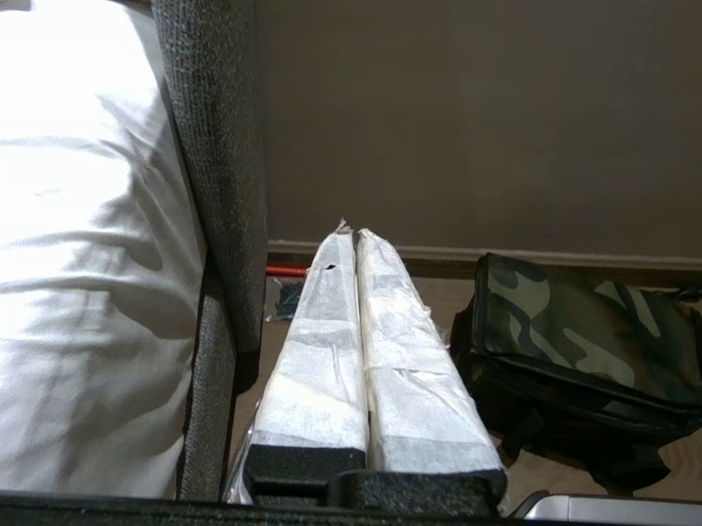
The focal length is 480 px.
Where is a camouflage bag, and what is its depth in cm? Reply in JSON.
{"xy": [579, 349], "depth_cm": 66.2}
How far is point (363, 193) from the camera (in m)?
0.81
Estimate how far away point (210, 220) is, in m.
0.47
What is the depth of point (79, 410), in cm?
24.2
